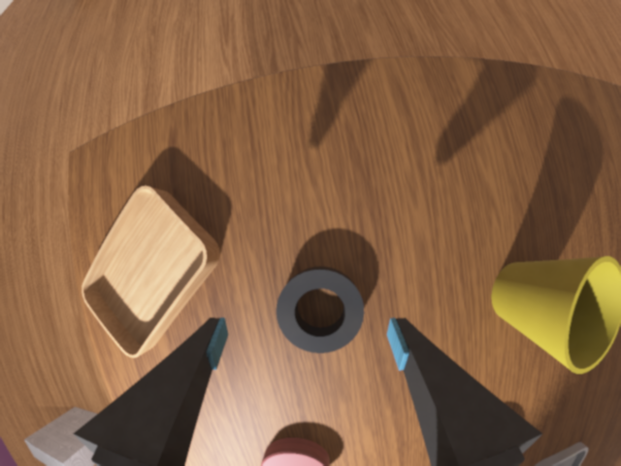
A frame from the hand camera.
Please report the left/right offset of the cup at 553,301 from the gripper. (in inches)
Best guess: 5.1 inches right.
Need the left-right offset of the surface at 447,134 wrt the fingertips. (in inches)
I'd say 4.2 inches right.
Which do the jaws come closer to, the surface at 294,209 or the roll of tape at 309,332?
It's the roll of tape at 309,332 that's closer.
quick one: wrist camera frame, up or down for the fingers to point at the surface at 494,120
Move the hand up.
